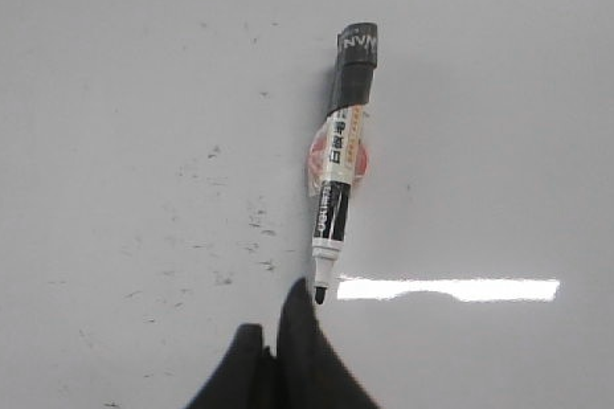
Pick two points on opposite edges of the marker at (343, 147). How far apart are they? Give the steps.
Actual span ≈ 13.6 cm
Opposite edges: (322, 302), (361, 23)
Span in pixels = sqrt((361 - 322)^2 + (302 - 23)^2) = 282 px
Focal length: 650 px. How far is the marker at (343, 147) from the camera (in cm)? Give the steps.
Depth = focal length * actual span / span in pixels = 650 * 13.6 / 282 = 31.3 cm
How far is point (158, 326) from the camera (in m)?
0.325
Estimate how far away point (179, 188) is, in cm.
33.6
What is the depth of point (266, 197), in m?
0.334
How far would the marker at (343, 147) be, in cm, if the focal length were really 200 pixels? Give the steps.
Depth = focal length * actual span / span in pixels = 200 * 13.6 / 282 = 9.6 cm
